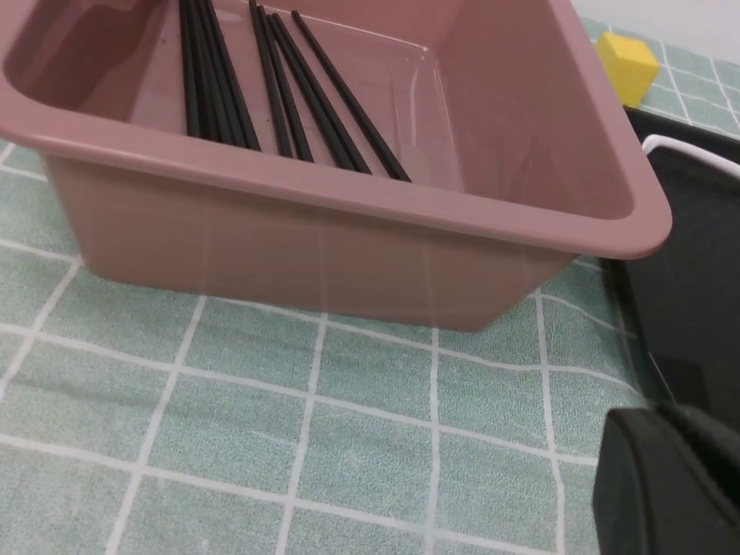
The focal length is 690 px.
Is it point (x=447, y=361) or point (x=342, y=488) that's closer to the camera? point (x=342, y=488)
Is it point (x=619, y=125) or point (x=388, y=157) that's closer to the camera? point (x=619, y=125)
Is it point (x=180, y=31) or point (x=674, y=129) that's closer to the camera? point (x=180, y=31)
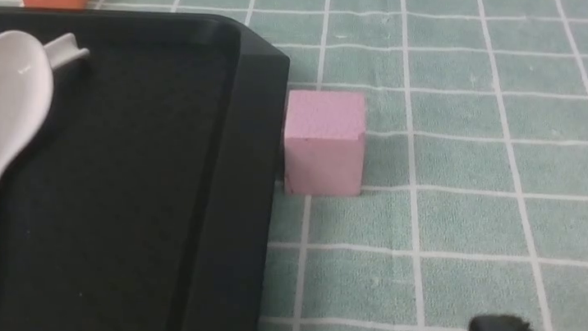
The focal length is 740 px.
Is it point (x=585, y=51) or point (x=555, y=282) that's closer to the camera? point (x=555, y=282)
Is it point (x=232, y=296) or point (x=373, y=161) that's closer to the camera? point (x=232, y=296)
Is it point (x=122, y=267) or point (x=485, y=15) that's closer to the camera? point (x=122, y=267)
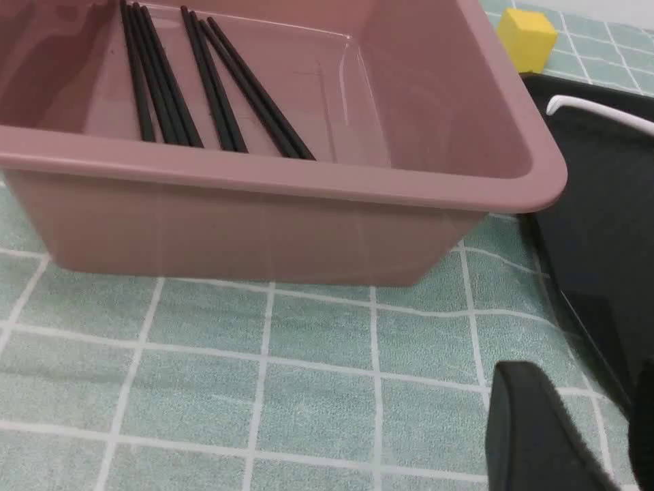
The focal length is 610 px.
Is it point (x=570, y=426) or point (x=302, y=318) that's closer to the camera? point (x=570, y=426)
Is it point (x=554, y=153) or point (x=463, y=30) that's closer to the camera? point (x=554, y=153)
Is it point (x=568, y=208) or point (x=253, y=402) that's closer to the camera? point (x=253, y=402)
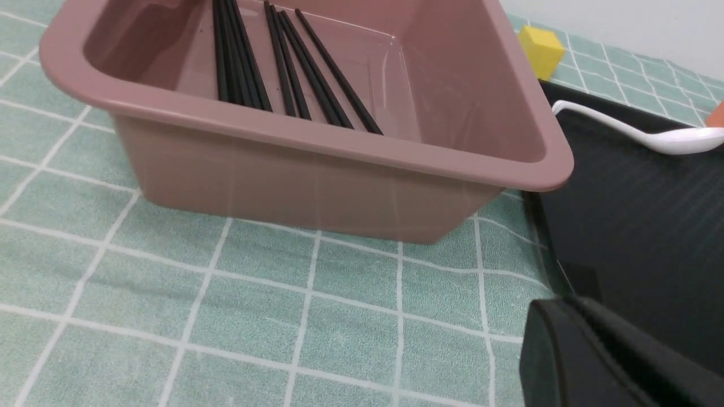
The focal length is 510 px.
Is it point (x=599, y=247) or point (x=217, y=361) that's closer to the camera? point (x=217, y=361)
Is it point (x=106, y=211) or point (x=513, y=250) that's closer to the camera? point (x=106, y=211)
Is it point (x=509, y=99) or point (x=404, y=91) that's closer to the camera? point (x=509, y=99)
